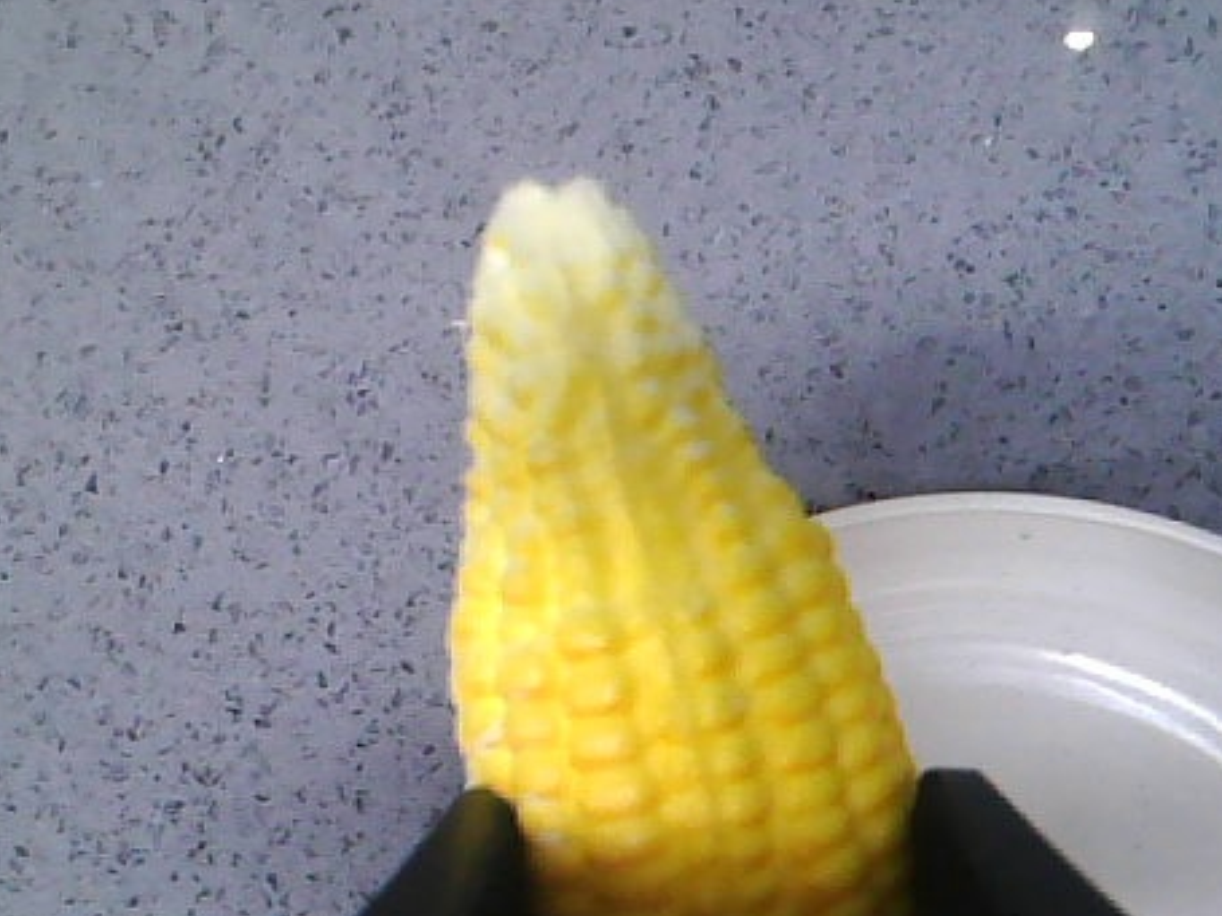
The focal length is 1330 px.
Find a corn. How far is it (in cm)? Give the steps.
Position in the image: (670, 686)
Endpoints: (461, 739), (891, 693)
Span in pixels = sqrt((891 - 461)^2 + (739 - 693)^2) = 432 px
Real span ≈ 3.7 cm
Distance = focal length * real span / span in pixels = 1330 * 3.7 / 432 = 11.4 cm
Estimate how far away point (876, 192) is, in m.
0.266
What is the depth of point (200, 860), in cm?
25.7
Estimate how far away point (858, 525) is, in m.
0.223
